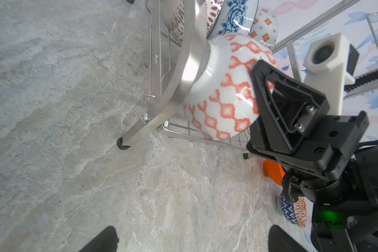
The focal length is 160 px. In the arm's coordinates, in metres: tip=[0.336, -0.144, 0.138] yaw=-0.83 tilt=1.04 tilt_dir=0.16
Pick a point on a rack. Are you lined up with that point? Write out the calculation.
Rack: at (189, 61)
Going straight down, the gripper lands at: (121, 217)
Offset right in the picture ≈ -0.021 m (measured in the arm's xy plane; from this camera angle, the point appears right of the landing spot)
Offset up in the picture ≈ 0.096 m
Picture right, in the arm's axes = (cos(yaw), sin(yaw)) = (cos(-0.83), sin(-0.83)) = (0.675, -0.738)
Picture up, in the arm's axes = (-sin(yaw), cos(yaw)) = (0.738, 0.675)
Move = offset right * picture right + offset up * picture up = -0.021 * (0.675, -0.738) + 0.096 * (0.738, 0.675) = (0.057, 0.080) m
Goal = tip + move = (0.336, -0.144) + (0.057, 0.080) = (0.393, -0.064) m
Distance to move = sqrt(0.057^2 + 0.080^2) = 0.098 m
Lined up (within 0.02 m)? 0.098 >= 0.02, so no
